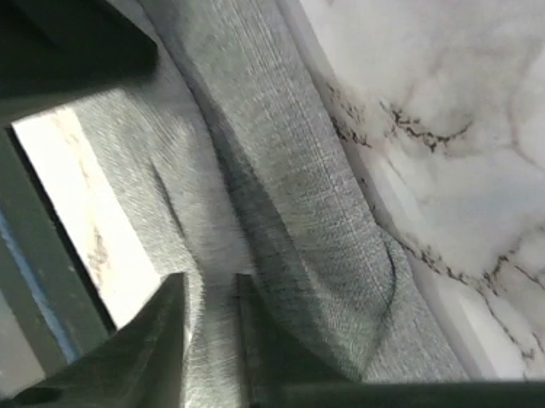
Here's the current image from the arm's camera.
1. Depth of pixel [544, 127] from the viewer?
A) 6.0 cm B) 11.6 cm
B) 11.6 cm
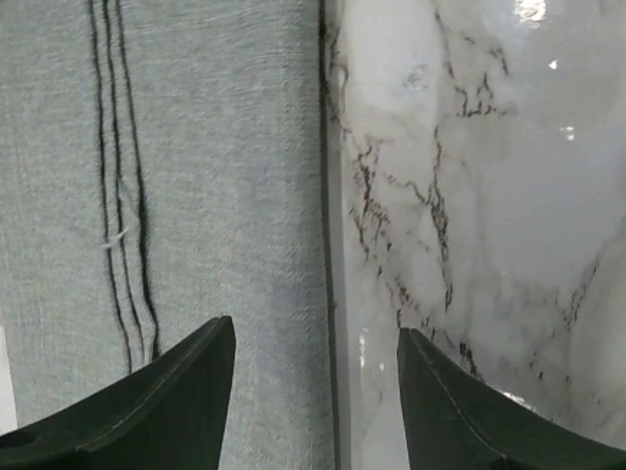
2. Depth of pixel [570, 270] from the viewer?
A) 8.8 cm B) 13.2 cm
B) 13.2 cm
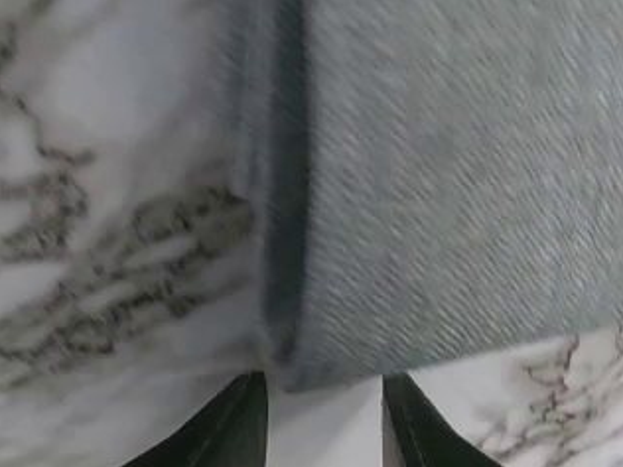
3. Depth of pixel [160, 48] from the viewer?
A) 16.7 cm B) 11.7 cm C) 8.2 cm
B) 11.7 cm
